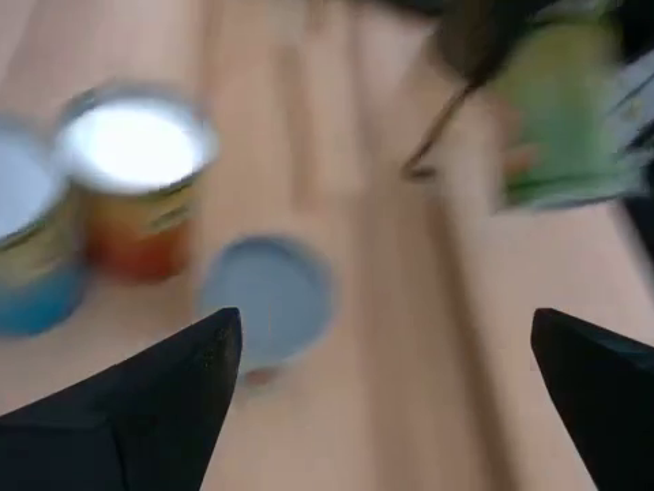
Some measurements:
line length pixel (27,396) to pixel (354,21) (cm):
48.5
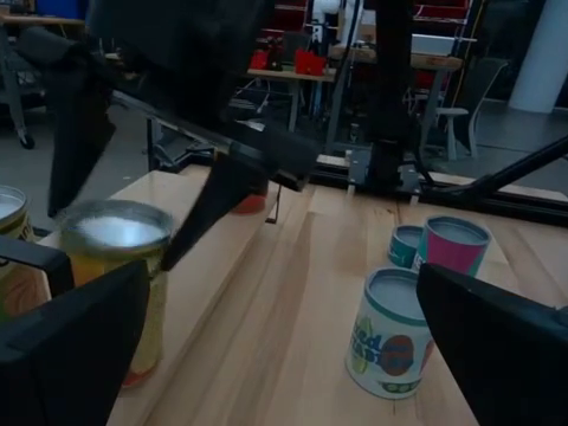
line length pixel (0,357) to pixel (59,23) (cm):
392.8
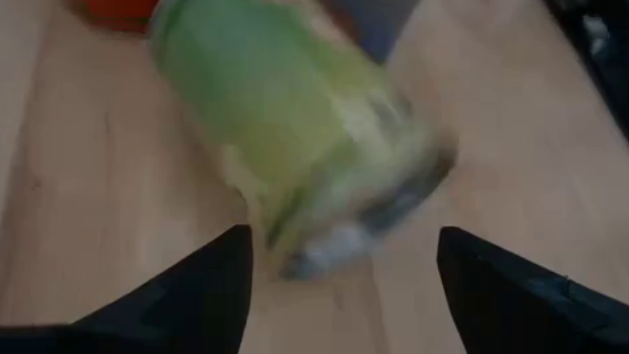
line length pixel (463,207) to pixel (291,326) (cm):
10.6
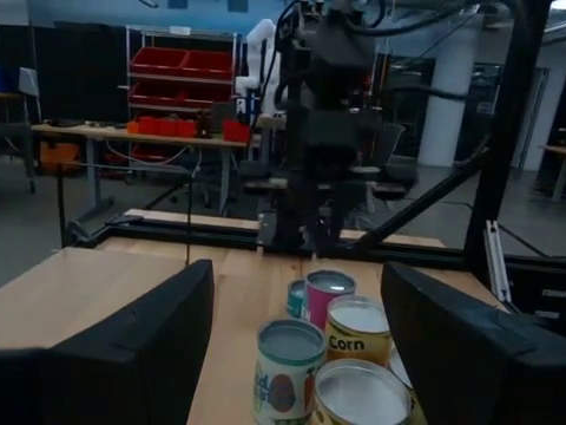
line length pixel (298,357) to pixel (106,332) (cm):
28.4
